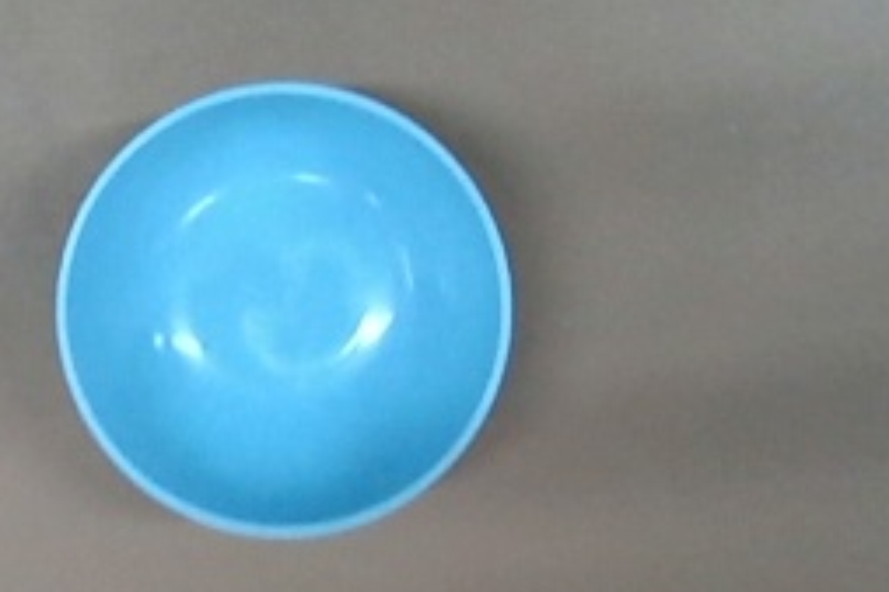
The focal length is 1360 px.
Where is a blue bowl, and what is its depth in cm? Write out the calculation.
Location: (288, 267)
Endpoints: (57, 310), (509, 310)
Size in the image = 509 - 57 = 452 px
Actual size ≈ 13.4 cm
Depth = focal length × actual size / size in the image = 1360 × 13.4 / 452 = 40.3 cm
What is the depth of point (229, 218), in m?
0.427
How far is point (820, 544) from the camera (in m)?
0.466
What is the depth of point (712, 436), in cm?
45.8
